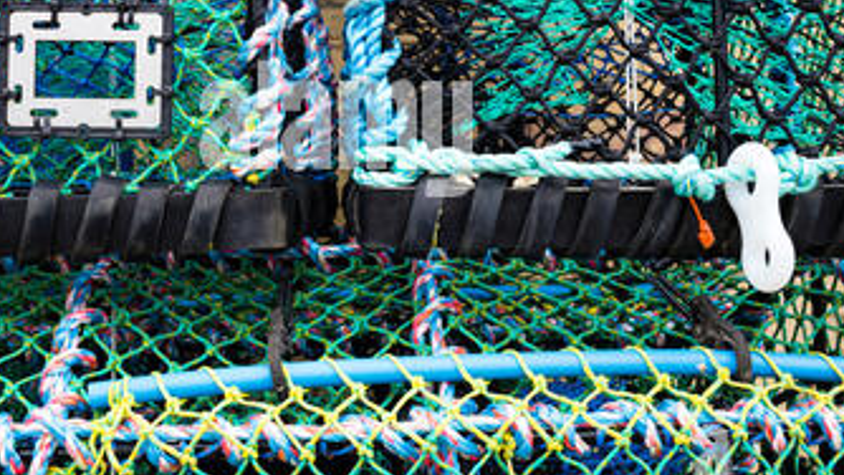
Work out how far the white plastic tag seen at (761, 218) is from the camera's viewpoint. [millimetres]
Approximately 760 mm.
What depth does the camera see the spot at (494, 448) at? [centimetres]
Approximately 74 cm.
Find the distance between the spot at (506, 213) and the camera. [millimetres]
Approximately 778 mm.
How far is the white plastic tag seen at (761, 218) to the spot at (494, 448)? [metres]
Approximately 0.26 m.
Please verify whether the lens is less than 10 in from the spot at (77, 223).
No.
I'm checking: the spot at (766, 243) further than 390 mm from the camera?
Yes.
